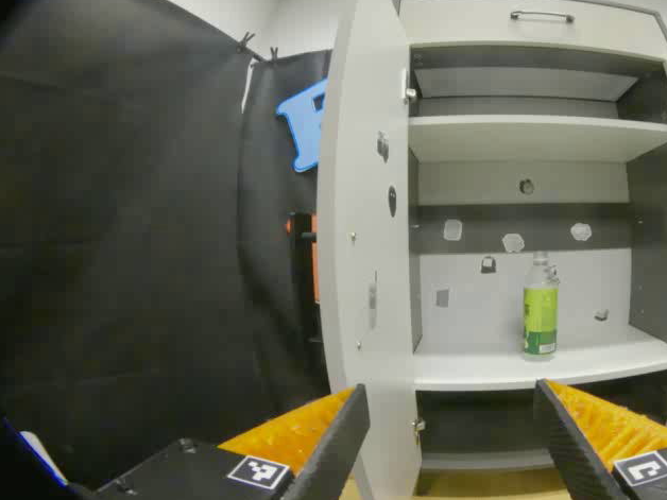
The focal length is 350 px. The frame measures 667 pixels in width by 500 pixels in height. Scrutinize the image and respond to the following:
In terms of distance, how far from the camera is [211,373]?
0.93 metres

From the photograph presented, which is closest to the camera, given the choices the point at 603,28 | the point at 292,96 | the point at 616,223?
the point at 603,28

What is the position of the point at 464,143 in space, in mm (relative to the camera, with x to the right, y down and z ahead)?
(225, -219, 548)

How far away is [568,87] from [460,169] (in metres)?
0.32

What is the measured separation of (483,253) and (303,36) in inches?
44.75

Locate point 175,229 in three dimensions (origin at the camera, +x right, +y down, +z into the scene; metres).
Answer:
(-0.468, -0.058, 0.912)

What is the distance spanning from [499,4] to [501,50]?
109 millimetres

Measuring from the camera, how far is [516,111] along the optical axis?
615mm

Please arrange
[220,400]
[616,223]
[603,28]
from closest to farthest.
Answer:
1. [603,28]
2. [616,223]
3. [220,400]

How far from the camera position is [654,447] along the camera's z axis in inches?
1.94

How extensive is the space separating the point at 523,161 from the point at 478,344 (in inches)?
18.17

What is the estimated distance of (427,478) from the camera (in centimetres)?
57.0

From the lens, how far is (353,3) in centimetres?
22.3

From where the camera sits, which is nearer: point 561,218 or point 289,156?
point 561,218

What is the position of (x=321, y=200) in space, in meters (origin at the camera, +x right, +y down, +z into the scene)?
(-0.009, -0.037, 0.226)

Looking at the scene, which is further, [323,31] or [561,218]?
[323,31]

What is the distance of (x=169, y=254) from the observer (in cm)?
89.7

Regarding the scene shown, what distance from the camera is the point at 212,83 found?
957 mm

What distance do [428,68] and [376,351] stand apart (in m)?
0.54

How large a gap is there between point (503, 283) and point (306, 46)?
115.3 cm

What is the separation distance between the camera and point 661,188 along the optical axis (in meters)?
0.39

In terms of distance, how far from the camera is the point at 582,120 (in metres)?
0.37

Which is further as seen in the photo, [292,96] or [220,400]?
[292,96]
